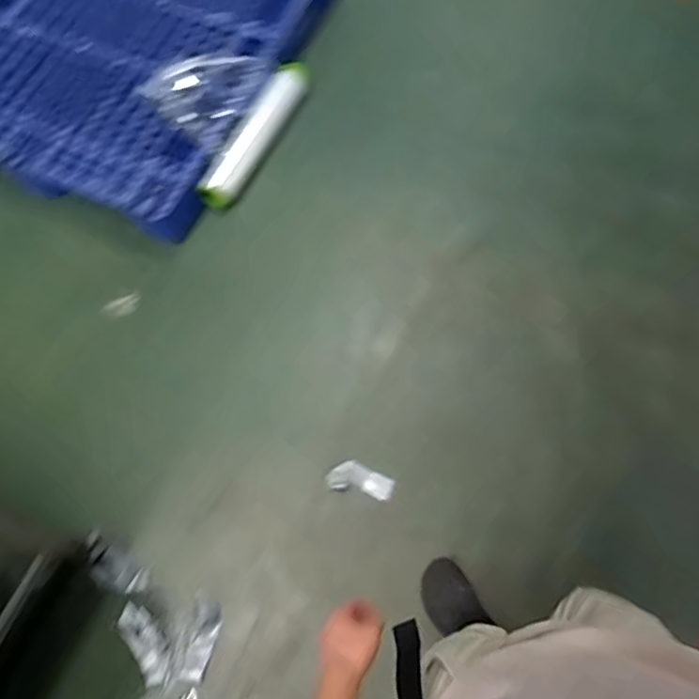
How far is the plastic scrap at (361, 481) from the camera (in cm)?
157.2
